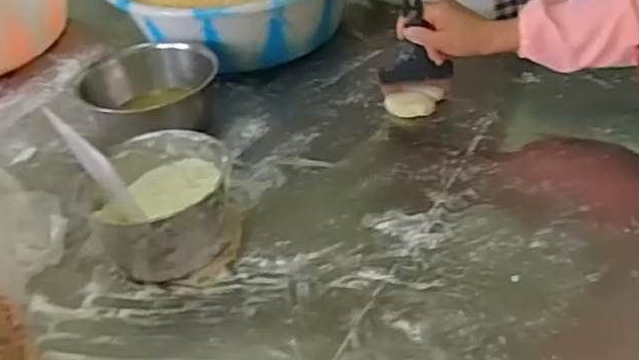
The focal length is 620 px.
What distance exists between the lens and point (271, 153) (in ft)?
2.66

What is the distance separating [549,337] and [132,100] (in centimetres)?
62.1

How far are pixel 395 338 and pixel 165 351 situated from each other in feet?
0.69

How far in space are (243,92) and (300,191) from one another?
0.26 m

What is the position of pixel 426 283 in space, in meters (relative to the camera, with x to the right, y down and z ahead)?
(0.106, 0.103, 0.608)

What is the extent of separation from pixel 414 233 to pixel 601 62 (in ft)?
1.01

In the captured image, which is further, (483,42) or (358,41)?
(358,41)

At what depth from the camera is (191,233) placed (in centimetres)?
62.9

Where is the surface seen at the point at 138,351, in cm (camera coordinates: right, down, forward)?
(-16.6, 15.7, 58.9)

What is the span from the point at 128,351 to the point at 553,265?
41.4 cm

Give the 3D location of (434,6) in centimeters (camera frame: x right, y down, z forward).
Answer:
(14.0, -21.1, 73.8)

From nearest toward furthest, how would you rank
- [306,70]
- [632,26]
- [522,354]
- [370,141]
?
[522,354] → [632,26] → [370,141] → [306,70]

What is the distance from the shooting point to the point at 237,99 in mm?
913

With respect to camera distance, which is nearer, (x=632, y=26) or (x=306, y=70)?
(x=632, y=26)

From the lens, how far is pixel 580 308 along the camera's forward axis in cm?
55.9

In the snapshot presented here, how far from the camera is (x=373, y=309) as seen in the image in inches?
23.40

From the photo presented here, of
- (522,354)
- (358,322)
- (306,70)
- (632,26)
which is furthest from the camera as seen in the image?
(306,70)

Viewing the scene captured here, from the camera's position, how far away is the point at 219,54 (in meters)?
0.92

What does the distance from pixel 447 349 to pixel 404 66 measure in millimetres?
393

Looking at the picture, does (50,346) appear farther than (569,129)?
No

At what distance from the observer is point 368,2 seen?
122.1cm

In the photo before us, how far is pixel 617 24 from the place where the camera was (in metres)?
0.69

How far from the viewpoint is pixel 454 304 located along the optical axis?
58.3 centimetres
